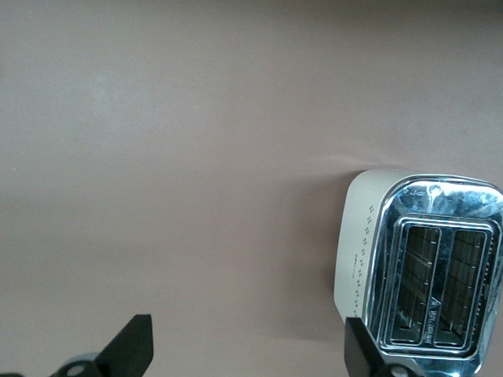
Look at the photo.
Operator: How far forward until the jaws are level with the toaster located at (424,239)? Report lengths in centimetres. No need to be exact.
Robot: Looks like 20cm.
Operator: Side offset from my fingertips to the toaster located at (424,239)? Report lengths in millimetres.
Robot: Roughly 183mm right for the toaster located at (424,239).
